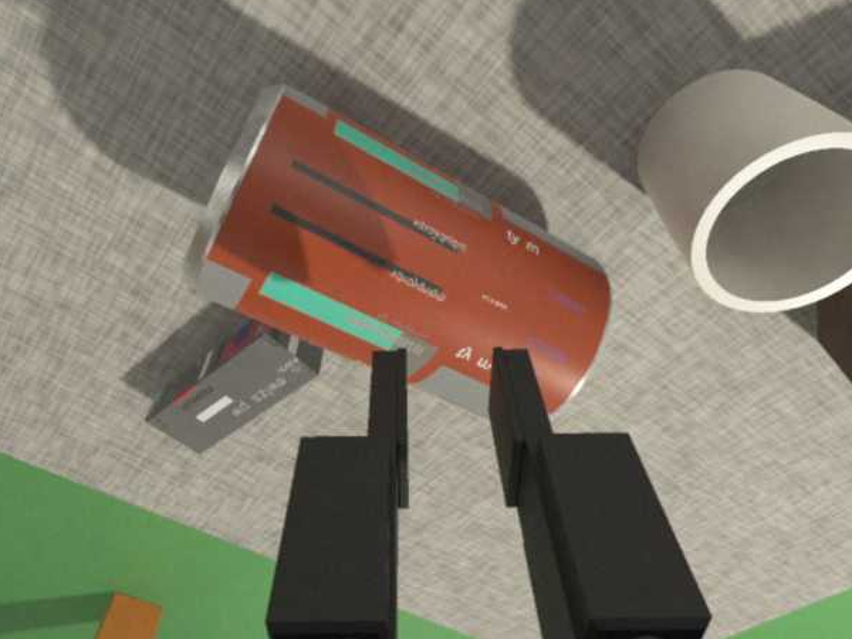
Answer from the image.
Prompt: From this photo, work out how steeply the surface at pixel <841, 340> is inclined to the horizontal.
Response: Around 90 deg

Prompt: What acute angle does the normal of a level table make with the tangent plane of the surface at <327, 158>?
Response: Around 29 deg

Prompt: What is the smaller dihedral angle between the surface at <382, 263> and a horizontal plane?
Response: Around 30 deg

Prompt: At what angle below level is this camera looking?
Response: Around 52 deg

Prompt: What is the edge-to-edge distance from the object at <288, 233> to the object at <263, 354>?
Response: Around 3 centimeters

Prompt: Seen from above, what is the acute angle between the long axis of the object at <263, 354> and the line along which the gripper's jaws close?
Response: Around 40 deg

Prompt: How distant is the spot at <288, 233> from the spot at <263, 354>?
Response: Around 10 centimeters

